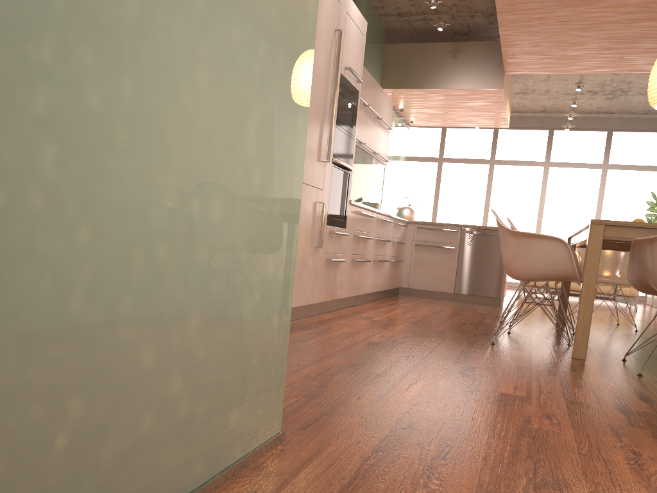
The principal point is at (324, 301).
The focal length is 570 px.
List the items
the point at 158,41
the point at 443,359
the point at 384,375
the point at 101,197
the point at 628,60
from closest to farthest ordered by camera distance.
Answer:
the point at 101,197, the point at 158,41, the point at 384,375, the point at 443,359, the point at 628,60

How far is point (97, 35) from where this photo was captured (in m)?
0.74

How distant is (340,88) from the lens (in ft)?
13.3

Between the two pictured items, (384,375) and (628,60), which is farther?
(628,60)

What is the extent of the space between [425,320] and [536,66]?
3.92m

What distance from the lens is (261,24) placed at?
1136 millimetres

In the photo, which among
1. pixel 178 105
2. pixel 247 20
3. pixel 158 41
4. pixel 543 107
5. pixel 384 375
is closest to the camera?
pixel 158 41

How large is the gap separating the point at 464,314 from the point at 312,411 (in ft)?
12.1

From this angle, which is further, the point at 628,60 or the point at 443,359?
the point at 628,60

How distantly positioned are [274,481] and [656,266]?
2606 mm

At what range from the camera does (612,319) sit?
623 cm

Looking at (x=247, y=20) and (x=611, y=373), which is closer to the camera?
(x=247, y=20)

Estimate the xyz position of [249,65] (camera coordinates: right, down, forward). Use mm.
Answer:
(-147, -464, 1111)

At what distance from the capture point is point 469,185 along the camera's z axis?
11.4 m

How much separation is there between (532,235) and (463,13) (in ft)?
14.8

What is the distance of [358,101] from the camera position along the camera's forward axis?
447 centimetres

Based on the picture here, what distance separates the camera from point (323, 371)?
236cm

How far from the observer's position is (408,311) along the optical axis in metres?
5.09

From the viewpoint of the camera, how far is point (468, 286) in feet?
21.5

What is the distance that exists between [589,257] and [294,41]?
8.35 feet

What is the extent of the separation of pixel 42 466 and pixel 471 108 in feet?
27.1

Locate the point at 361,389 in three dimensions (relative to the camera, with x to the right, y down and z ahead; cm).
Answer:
(14, 33, 212)

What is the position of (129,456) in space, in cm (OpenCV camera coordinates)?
(-31, 25, 91)
